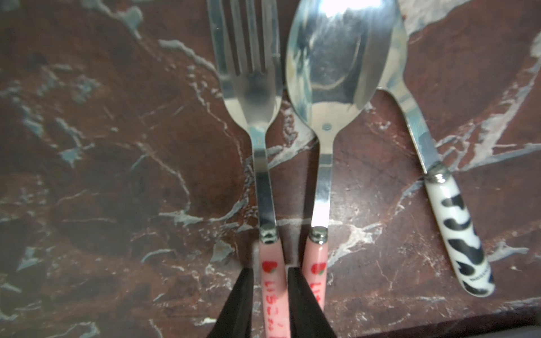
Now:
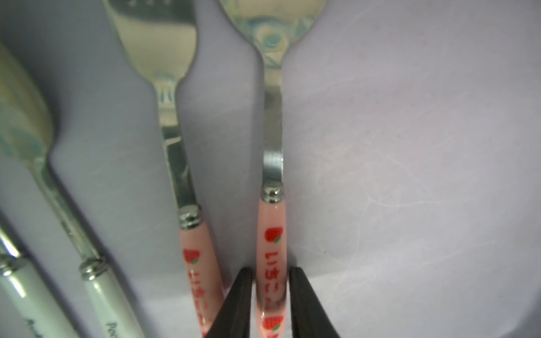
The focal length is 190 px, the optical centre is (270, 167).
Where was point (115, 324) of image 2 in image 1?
out of view
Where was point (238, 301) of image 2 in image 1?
on the gripper
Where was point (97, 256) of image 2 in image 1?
out of view
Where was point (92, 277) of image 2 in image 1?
out of view
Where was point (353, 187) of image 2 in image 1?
out of view
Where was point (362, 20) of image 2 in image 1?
out of view
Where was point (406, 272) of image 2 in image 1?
out of view
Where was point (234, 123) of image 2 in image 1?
out of view
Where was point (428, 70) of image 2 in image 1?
out of view
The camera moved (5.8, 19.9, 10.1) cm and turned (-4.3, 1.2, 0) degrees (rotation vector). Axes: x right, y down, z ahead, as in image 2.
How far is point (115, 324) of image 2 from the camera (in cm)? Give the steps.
Same point in image 1: out of view, so can't triangulate
Estimated depth ~ 8.6 cm
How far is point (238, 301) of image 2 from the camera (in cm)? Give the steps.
Same point in image 1: it moves with the camera, so can't triangulate
Estimated depth ~ 7.1 cm
